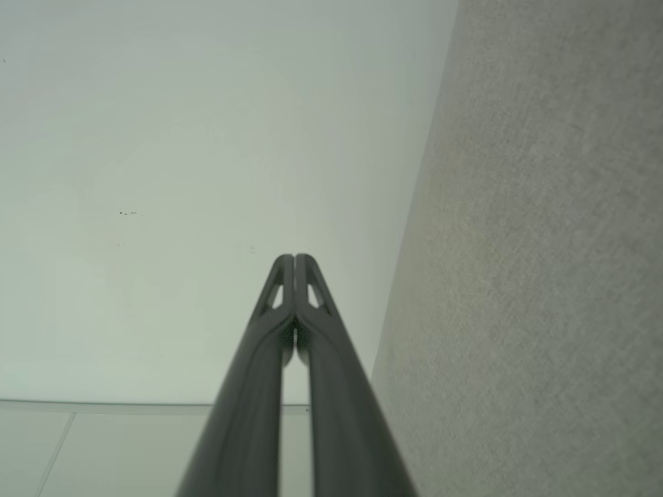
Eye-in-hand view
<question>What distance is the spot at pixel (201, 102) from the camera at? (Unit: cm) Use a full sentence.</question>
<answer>Measured from the camera, the spot at pixel (201, 102) is 47.2 cm away.</answer>
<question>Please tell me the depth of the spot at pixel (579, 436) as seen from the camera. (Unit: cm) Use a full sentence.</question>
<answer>The distance from the camera to the spot at pixel (579, 436) is 16.2 cm.</answer>
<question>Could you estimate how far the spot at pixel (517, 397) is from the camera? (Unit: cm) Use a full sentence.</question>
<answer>The z-distance from the camera to the spot at pixel (517, 397) is 20.1 cm.</answer>
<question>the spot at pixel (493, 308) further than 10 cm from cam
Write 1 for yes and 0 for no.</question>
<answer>1</answer>
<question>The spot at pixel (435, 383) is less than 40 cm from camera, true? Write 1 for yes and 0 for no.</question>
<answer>1</answer>
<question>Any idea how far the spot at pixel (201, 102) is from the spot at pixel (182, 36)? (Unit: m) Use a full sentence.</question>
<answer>As the crow flies, the spot at pixel (201, 102) to the spot at pixel (182, 36) is 0.087 m.</answer>
